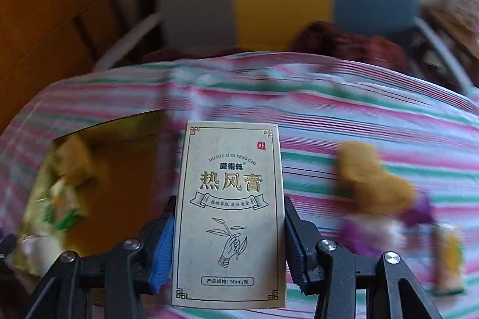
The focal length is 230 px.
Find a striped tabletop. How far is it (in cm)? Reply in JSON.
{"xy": [396, 122], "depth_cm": 30.8}
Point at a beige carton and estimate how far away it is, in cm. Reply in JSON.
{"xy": [228, 215], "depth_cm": 9.9}
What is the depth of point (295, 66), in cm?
40.7
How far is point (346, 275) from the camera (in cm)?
5.7
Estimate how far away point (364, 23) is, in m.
0.656
